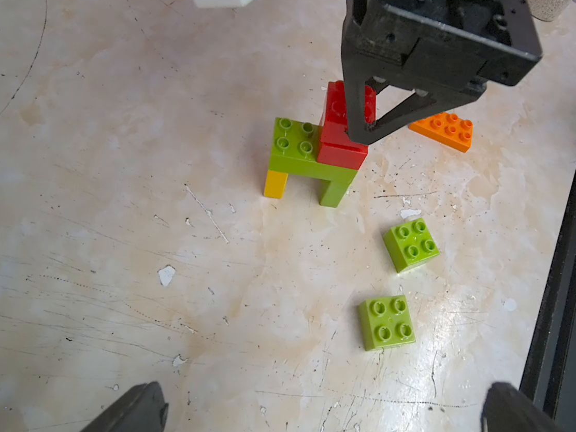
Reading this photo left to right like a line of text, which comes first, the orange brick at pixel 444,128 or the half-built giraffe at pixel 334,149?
the half-built giraffe
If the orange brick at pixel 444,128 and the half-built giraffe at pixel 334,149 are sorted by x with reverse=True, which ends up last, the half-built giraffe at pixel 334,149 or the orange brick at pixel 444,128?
the half-built giraffe
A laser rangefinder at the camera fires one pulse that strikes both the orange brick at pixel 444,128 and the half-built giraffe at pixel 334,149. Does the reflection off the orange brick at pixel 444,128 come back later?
yes
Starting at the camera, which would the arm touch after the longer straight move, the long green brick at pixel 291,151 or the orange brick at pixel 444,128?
the orange brick
